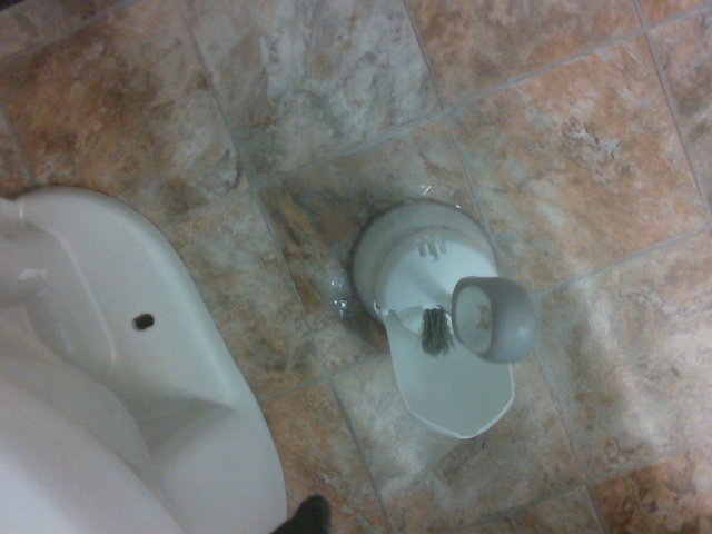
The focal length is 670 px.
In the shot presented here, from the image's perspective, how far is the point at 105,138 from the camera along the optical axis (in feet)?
2.141

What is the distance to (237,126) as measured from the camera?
0.648 metres

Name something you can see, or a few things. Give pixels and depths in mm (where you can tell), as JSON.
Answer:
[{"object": "brush handle", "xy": [492, 320]}, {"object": "holder", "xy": [428, 302], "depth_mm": 474}]

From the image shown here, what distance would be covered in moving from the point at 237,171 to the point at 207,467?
273mm

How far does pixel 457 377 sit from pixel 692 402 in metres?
0.277

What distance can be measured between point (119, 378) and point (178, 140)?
9.28 inches

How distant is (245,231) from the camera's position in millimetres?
657

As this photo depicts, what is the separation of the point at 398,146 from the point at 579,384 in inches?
11.44

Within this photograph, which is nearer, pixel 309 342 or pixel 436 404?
pixel 436 404

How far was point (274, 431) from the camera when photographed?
0.675 m

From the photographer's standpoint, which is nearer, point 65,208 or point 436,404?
point 436,404

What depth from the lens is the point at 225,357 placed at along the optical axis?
0.658m

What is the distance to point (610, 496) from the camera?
674 mm

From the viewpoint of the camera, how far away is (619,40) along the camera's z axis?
0.631 meters

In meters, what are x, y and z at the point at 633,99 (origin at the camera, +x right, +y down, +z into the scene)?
(0.258, -0.150, 0.637)

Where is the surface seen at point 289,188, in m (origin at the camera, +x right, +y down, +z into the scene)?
(-0.066, -0.069, 0.652)

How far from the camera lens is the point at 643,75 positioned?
2.080 ft

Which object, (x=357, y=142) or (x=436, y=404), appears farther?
(x=357, y=142)
